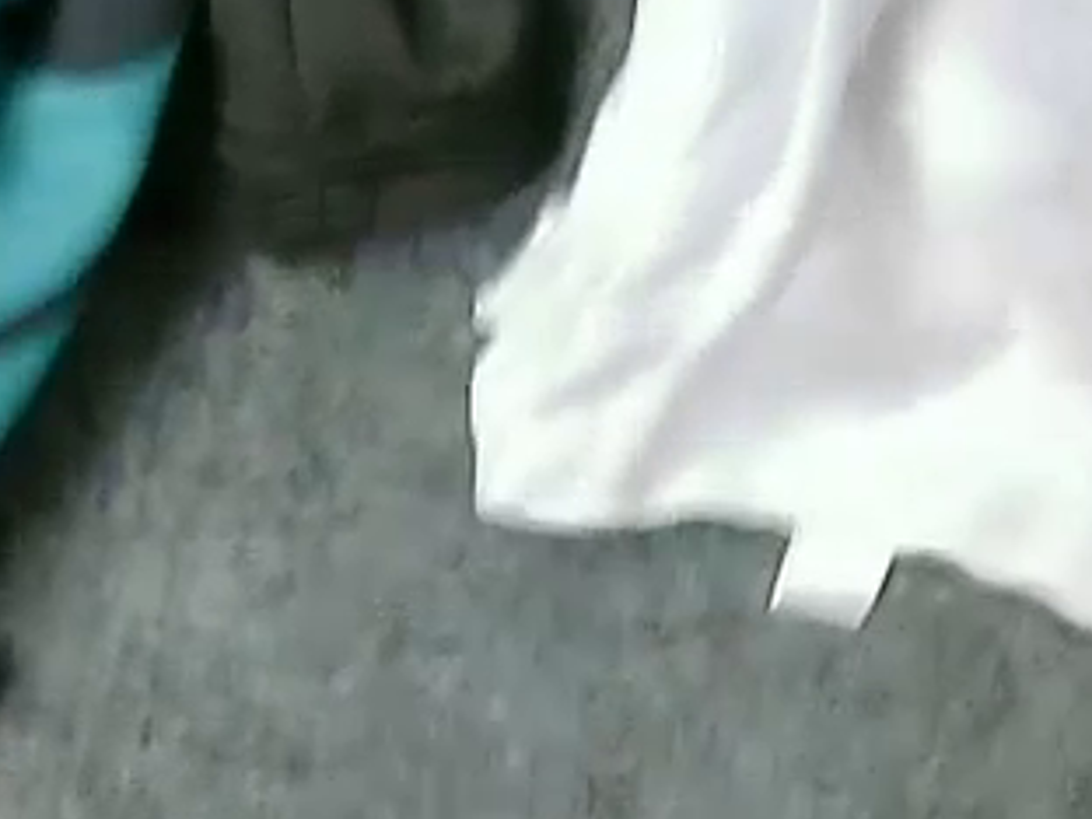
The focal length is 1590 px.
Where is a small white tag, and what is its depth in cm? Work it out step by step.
Location: (827, 579)
Opposite edges: (778, 567), (880, 592)
Span in pixels = sqrt((880 - 778)**2 + (592 - 567)**2) = 105 px
True span ~ 1.6 cm
Depth = focal length * true span / span in pixels = 1590 * 1.6 / 105 = 24.2 cm
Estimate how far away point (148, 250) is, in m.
0.219
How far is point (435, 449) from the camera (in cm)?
22.8
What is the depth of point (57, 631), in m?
0.240
